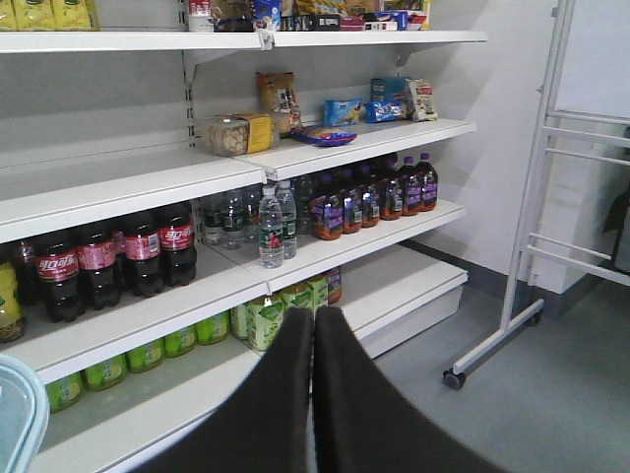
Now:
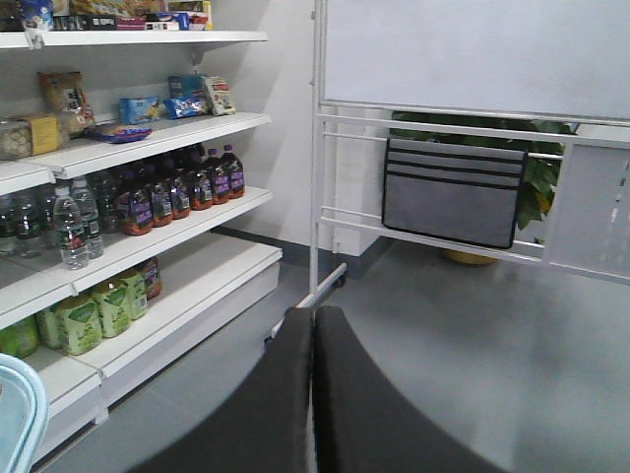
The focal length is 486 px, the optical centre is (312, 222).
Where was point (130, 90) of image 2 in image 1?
[334, 91]
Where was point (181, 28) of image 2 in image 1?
[399, 28]
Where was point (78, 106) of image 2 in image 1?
[288, 107]
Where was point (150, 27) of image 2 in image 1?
[368, 27]
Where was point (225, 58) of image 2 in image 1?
[431, 60]
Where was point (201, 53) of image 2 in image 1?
[407, 55]
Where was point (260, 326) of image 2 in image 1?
[437, 355]
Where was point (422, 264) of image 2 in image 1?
out of view
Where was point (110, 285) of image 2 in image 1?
[297, 286]
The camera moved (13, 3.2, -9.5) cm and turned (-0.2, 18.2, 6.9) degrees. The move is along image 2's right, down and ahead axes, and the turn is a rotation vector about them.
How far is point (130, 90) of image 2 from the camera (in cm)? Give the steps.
Match in image 1: (334, 91)
Lens distortion: small
Corrected for the turn = (334, 91) rotated by (0.2, -18.2, -6.9) degrees = (159, 91)
Shift in x = 159 - 130 = 29 px
Pixels from centre = 159 - 312 = -153 px
Depth = (focal length × move right - pixels from centre × move ahead) / shift = (486 × 13 - (-153) × (-9.5)) / 29 = (6318 - 1453.5) / 29 = 4864.5 / 29 = 167.7 cm
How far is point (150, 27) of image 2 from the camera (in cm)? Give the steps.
Match in image 1: (368, 27)
Lens distortion: small
Corrected for the turn = (368, 27) rotated by (0.2, -18.2, -6.9) degrees = (187, 25)
Shift in x = 187 - 150 = 37 px
Pixels from centre = 187 - 312 = -125 px
Depth = (focal length × move right - pixels from centre × move ahead) / shift = (486 × 13 - (-125) × (-9.5)) / 37 = (6318 - 1187.5) / 37 = 5130.5 / 37 = 138.7 cm
